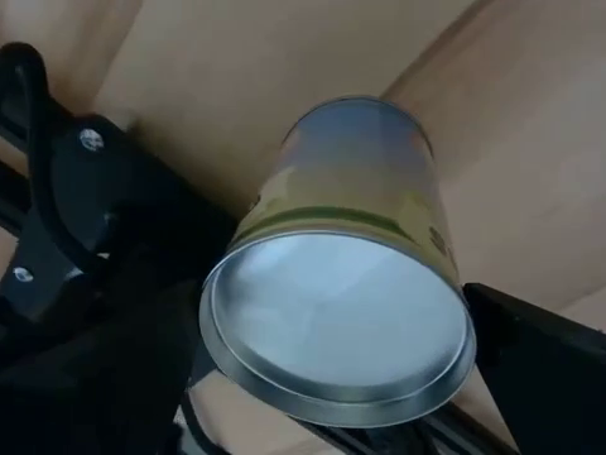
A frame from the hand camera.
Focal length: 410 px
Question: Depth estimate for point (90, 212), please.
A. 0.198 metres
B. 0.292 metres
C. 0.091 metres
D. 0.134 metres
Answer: A

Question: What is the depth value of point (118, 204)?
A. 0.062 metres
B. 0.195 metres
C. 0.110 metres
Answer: B

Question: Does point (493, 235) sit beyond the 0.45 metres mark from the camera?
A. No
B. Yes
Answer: A

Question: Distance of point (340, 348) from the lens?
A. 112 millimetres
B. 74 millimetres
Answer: A

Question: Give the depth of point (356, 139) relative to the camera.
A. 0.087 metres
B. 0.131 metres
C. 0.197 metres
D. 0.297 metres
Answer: B

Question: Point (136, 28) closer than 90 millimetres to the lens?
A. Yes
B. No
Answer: B

